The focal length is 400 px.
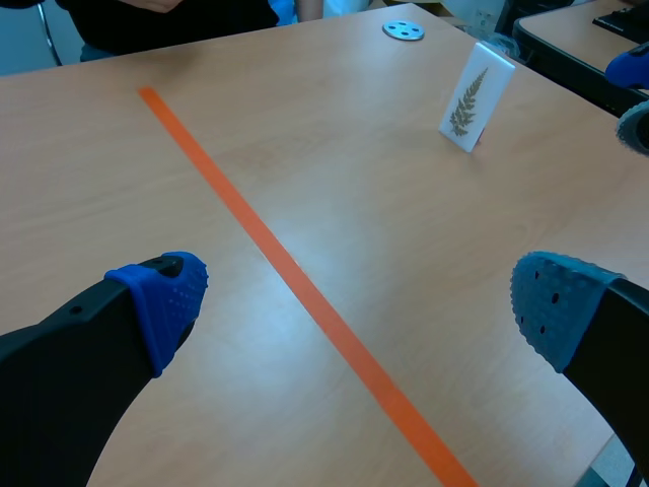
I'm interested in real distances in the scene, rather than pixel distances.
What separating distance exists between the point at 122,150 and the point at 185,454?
31.3 centimetres

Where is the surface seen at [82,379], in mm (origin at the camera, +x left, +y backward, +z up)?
(45, -72, -23)

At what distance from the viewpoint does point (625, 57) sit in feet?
0.832

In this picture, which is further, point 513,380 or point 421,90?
point 421,90

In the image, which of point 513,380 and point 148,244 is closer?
point 513,380

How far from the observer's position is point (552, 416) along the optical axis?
0.299 meters

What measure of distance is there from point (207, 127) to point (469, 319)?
1.141ft

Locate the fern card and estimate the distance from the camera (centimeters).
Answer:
(474, 99), 46.5 centimeters

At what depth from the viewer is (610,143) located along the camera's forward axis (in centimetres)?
54.1

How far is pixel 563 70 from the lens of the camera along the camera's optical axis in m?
0.713

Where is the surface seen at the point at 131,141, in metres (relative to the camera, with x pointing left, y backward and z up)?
(0.212, -0.427, 0.119)

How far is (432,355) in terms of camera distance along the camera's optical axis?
1.045ft

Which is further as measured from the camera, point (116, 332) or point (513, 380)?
point (513, 380)

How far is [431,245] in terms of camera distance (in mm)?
389

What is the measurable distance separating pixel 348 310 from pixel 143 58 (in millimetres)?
450

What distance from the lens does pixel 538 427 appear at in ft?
0.963

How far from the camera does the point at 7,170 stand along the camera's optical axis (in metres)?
0.382

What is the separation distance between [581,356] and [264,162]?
1.263 feet
